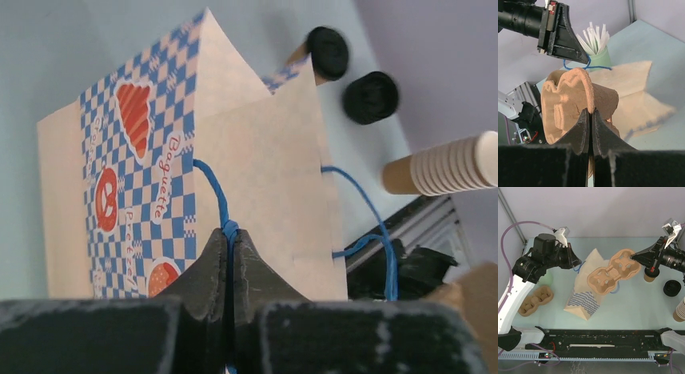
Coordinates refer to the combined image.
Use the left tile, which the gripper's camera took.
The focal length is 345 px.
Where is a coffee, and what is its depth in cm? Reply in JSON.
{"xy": [326, 52], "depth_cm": 53.3}
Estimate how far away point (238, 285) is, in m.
0.086
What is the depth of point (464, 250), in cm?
80.2
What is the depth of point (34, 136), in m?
0.428
